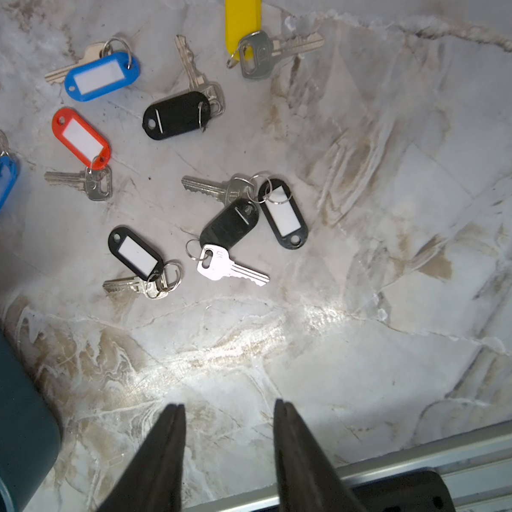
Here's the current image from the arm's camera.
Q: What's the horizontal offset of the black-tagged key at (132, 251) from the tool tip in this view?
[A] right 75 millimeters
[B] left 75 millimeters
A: [B] left 75 millimeters
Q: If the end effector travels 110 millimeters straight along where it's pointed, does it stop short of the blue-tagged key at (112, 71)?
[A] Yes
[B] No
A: [A] Yes
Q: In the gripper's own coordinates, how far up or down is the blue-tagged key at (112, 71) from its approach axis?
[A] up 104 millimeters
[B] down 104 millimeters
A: [A] up 104 millimeters
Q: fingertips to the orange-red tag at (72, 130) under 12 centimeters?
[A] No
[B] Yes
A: [A] No
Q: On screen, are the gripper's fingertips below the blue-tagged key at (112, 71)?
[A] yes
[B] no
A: [A] yes
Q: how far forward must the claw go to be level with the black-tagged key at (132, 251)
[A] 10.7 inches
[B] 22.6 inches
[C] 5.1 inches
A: [C] 5.1 inches
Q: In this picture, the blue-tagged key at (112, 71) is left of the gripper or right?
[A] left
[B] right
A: [A] left
